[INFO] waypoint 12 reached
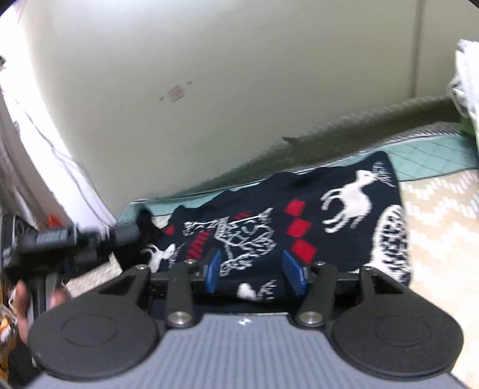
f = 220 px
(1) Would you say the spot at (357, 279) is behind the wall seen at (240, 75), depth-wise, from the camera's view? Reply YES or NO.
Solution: NO
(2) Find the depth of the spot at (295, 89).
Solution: Roughly 32.4 centimeters.
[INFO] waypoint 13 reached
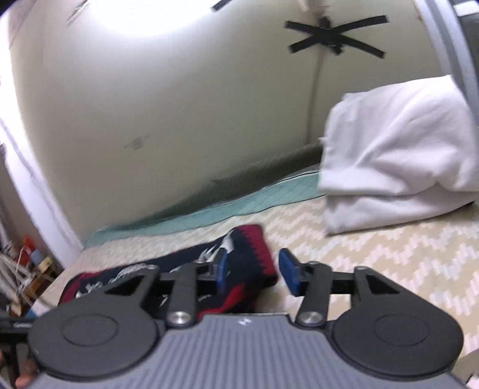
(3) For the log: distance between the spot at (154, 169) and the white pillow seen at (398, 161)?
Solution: Looks like 52.4 centimeters.
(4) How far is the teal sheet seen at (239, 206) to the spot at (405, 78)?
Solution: ~45.4 centimeters
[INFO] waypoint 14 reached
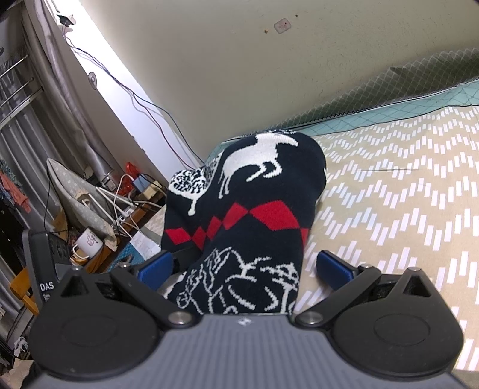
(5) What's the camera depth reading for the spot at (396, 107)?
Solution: I'd estimate 27.3 centimeters.
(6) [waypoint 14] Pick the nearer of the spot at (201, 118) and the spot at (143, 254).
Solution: The spot at (143, 254) is the nearer one.
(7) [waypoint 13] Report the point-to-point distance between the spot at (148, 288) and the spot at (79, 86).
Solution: Straight line: 69.6 centimeters.
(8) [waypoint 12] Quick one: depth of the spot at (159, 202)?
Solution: Roughly 56.1 centimeters from the viewpoint.
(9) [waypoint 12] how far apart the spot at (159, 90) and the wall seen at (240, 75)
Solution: Looks like 17.8 centimeters.
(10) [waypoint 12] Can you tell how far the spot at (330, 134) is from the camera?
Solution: It's 32.1 centimeters away.
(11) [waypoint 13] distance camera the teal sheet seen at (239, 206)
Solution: 43.6 centimeters, roughly.
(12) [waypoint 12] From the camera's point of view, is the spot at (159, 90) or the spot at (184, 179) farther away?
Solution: Probably the spot at (184, 179).
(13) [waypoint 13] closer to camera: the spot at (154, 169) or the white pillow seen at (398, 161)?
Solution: The closer one is the white pillow seen at (398, 161).
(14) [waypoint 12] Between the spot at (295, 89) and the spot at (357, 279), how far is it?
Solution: 32.5 centimeters
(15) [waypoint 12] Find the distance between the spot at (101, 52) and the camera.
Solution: 35.9 centimeters.
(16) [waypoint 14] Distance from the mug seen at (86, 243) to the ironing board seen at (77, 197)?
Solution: Looks like 16.2 centimeters.
